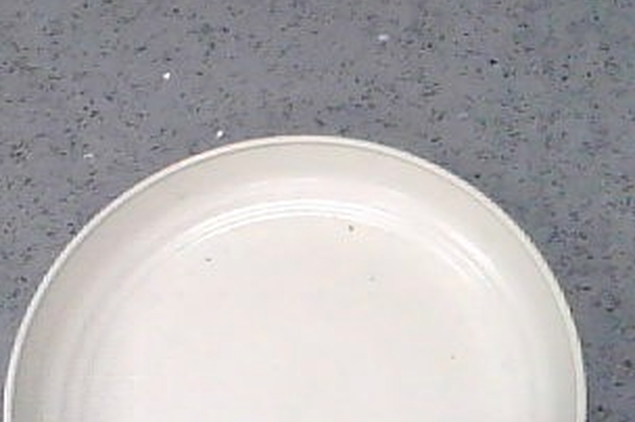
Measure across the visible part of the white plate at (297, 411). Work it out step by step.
Actual span ≈ 19.2 cm
Edges: (7, 411), (583, 411)
Span in the image = 583 − 7 = 576 px
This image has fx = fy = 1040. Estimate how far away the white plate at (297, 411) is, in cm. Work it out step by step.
Depth = focal length × actual span / span in the image = 1040 × 19.2 / 576 = 34.7 cm
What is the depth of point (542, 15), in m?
0.46
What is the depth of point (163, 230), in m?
0.39
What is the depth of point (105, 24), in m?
0.45
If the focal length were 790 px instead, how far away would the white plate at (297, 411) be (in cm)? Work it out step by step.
Depth = focal length × actual span / span in the image = 790 × 19.2 / 576 = 26.3 cm
